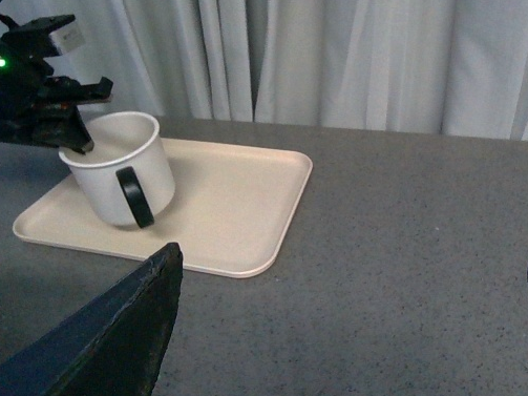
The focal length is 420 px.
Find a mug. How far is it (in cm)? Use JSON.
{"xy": [124, 176], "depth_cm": 40.1}
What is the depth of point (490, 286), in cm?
39.9
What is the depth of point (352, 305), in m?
0.383
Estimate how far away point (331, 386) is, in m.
0.318
